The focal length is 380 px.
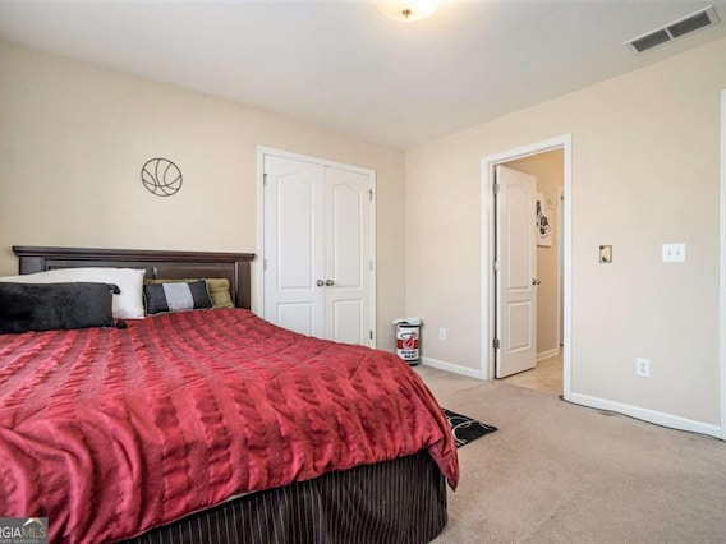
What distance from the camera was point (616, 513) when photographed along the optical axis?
5.18 ft

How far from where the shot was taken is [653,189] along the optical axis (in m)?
2.53

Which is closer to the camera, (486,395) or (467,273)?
(486,395)

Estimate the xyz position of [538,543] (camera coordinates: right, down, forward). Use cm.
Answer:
(67, 103, 143)

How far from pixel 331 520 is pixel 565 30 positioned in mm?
2707

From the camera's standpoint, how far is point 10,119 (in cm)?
243

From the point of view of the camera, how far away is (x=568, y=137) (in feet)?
9.75

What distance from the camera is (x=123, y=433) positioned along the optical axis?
0.89m

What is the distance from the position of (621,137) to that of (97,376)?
3.32 meters

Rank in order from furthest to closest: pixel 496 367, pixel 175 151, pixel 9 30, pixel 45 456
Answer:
pixel 496 367 > pixel 175 151 > pixel 9 30 > pixel 45 456

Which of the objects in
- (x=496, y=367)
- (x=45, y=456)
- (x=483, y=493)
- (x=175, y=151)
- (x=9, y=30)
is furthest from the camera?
(x=496, y=367)

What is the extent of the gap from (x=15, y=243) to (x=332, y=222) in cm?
234

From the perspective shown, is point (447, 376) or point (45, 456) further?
point (447, 376)

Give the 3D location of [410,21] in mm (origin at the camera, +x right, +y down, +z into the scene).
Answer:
(257, -1333, 2021)

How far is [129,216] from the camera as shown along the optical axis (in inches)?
110

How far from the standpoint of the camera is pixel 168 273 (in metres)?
2.90

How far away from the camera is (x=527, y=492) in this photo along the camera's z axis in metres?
1.76

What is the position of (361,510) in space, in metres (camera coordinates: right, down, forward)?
(0.00, 0.79, 1.27)

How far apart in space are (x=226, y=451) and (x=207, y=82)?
278 cm

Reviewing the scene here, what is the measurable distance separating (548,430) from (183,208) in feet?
10.1

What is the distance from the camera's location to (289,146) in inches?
141

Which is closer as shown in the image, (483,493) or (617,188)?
(483,493)

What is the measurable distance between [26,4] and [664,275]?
4.09 metres
